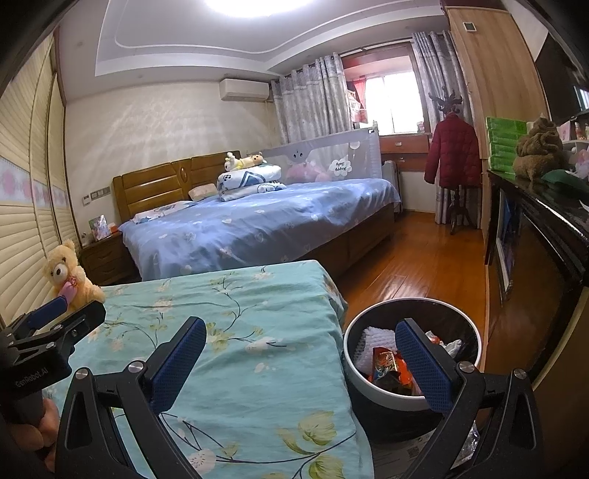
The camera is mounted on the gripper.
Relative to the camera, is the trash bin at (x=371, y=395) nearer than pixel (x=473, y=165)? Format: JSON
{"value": true}
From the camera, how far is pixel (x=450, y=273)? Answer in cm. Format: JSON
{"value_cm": 119}
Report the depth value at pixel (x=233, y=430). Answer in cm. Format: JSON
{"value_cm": 16}
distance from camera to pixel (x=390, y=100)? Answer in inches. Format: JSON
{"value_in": 94}
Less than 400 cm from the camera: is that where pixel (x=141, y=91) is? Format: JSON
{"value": true}
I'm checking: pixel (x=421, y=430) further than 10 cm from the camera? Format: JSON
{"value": true}
